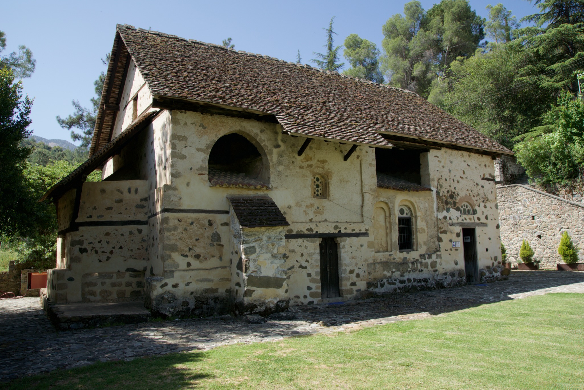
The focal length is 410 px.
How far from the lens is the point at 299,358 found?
598 centimetres

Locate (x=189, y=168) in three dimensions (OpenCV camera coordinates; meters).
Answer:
(-2.57, -0.67, 10.23)

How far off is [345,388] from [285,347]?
2.20 metres

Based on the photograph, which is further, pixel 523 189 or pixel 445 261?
pixel 523 189

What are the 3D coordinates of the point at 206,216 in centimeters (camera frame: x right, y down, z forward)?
(-218, 56, 1037)

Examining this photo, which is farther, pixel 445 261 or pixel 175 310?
pixel 445 261

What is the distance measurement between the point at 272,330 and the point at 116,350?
2.99 m

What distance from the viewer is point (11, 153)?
11732 millimetres

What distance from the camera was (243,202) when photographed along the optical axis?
1051 centimetres

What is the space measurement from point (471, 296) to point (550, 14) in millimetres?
26530

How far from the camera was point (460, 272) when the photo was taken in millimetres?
15448

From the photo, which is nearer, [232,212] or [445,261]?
[232,212]

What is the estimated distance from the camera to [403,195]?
47.1 feet

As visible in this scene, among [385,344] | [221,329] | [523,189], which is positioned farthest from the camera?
[523,189]

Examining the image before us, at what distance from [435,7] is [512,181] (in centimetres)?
2921

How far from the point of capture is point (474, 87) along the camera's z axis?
32.5 meters

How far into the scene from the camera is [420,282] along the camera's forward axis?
14236 mm

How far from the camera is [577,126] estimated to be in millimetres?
21473

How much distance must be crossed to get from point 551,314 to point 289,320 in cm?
603

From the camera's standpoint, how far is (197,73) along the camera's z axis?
38.2ft

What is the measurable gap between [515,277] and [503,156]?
13.3 meters

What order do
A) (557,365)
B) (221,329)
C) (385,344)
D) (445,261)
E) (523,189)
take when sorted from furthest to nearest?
(523,189) → (445,261) → (221,329) → (385,344) → (557,365)

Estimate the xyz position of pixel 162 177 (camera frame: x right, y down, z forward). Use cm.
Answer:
(-332, -44, 1044)
